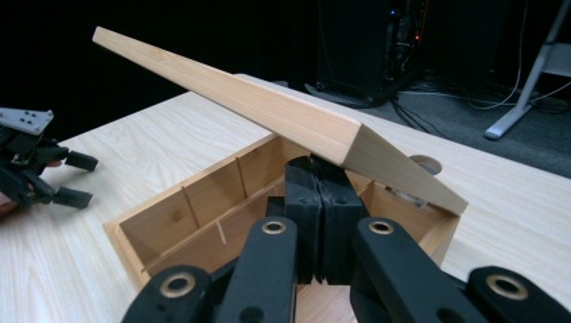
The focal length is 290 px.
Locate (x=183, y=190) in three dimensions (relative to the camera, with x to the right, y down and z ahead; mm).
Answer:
(-107, 31, 310)

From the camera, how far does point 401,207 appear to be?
0.919 ft

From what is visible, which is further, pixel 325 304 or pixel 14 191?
pixel 14 191

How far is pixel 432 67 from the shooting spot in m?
2.067

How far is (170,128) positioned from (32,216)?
25.3 centimetres

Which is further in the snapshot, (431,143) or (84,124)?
(84,124)

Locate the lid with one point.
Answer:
(270, 112)

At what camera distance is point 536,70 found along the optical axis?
4.852 feet

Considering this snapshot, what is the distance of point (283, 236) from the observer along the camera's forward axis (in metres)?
0.067

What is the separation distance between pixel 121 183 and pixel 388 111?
1.664 meters

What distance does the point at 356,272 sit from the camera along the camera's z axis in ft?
0.243

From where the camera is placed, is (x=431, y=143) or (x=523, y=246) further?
(x=431, y=143)

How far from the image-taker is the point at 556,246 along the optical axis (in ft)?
0.974

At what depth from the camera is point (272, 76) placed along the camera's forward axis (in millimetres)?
1773

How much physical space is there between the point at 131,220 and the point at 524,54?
7.453ft

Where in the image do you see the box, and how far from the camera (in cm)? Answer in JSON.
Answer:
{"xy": [191, 207], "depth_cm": 32.6}

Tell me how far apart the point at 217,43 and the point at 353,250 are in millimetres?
1507

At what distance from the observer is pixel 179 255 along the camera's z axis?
0.826ft

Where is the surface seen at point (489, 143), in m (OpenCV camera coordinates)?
(1.026, -0.090, 1.458)
